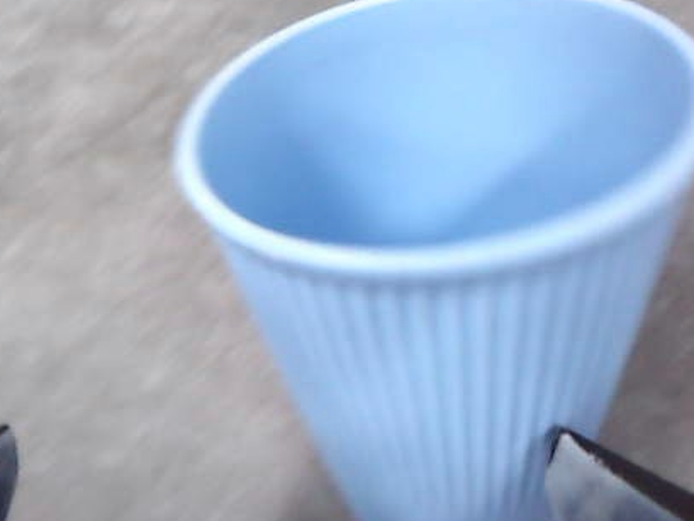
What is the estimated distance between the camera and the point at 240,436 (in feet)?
0.692

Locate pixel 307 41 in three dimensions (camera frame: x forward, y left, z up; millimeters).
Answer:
(146, 7, 41)

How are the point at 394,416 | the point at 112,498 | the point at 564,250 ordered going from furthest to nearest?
the point at 112,498 → the point at 394,416 → the point at 564,250

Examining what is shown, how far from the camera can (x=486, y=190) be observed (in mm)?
162

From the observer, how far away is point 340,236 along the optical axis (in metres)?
0.165

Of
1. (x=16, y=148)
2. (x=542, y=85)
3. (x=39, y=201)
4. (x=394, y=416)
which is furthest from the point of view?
(x=16, y=148)

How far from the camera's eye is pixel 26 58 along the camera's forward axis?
0.362m

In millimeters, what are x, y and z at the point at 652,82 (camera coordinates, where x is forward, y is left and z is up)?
(128, -48, 28)

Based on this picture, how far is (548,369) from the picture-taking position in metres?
0.117

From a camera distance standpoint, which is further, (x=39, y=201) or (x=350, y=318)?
(x=39, y=201)

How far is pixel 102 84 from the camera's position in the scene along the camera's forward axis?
339mm

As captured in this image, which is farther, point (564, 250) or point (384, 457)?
point (384, 457)

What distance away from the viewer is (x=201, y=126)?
13.0cm

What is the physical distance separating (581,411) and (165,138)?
0.222 m

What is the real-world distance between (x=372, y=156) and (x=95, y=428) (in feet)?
0.395

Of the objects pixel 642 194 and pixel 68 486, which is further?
pixel 68 486

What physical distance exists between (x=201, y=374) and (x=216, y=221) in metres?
0.123

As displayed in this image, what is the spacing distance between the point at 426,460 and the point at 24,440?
0.139 m

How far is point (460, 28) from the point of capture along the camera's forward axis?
14.9 cm

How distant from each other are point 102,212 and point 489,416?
20.1cm

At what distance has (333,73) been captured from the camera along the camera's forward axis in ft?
0.495

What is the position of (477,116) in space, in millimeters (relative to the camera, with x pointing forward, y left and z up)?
(156, -26, 28)

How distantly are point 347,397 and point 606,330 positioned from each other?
4.2cm
